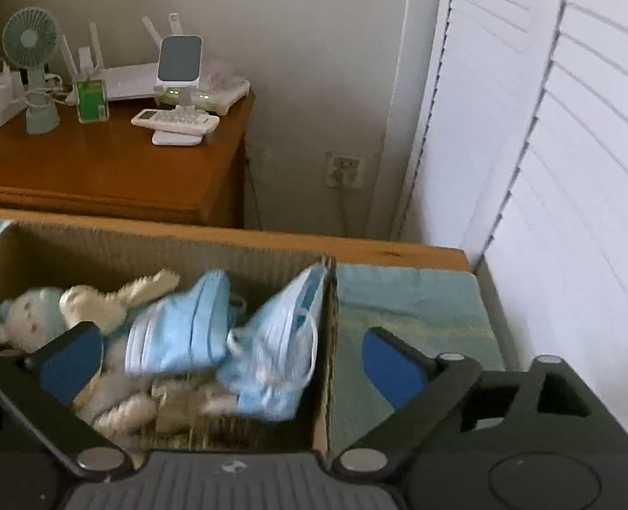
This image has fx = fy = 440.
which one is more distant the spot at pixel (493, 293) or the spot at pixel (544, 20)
the spot at pixel (493, 293)
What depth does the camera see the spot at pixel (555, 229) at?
30.1 cm
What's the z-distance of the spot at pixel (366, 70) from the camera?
80.4 cm
